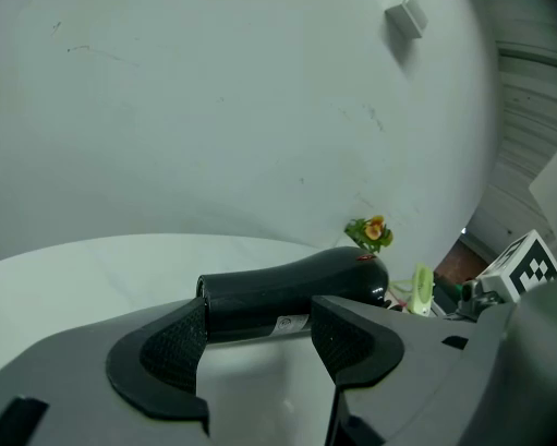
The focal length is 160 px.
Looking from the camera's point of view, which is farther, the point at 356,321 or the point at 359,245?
the point at 359,245

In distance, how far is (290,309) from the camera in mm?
95

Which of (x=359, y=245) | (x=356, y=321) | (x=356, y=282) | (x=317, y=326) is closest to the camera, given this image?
(x=356, y=321)

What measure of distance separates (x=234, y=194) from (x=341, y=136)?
20.7 centimetres

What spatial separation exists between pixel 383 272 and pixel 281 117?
223 mm

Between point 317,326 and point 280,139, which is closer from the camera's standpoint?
point 317,326

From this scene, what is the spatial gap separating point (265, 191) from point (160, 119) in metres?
0.186

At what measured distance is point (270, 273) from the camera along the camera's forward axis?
104mm

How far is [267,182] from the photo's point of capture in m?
0.260

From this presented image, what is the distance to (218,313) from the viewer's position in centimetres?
8.1

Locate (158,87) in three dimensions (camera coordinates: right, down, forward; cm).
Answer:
(-13.8, -16.5, 13.1)

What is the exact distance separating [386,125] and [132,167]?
0.451 metres

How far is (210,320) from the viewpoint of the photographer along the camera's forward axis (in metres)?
0.079

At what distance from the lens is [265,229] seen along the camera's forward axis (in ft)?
1.021

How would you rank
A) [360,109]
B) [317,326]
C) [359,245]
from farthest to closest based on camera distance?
1. [359,245]
2. [360,109]
3. [317,326]

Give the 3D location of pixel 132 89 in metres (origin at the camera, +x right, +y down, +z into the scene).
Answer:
(-0.169, -0.163, 0.117)

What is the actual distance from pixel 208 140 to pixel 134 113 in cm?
10.4

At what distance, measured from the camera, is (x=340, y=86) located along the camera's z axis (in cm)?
21.1

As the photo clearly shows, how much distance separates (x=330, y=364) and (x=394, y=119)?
41.2 centimetres

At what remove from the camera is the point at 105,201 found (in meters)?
0.167

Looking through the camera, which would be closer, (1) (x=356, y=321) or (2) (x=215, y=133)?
(1) (x=356, y=321)

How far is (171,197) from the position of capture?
21.2 cm

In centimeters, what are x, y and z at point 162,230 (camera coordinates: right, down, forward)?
(-19.1, 1.4, 23.2)
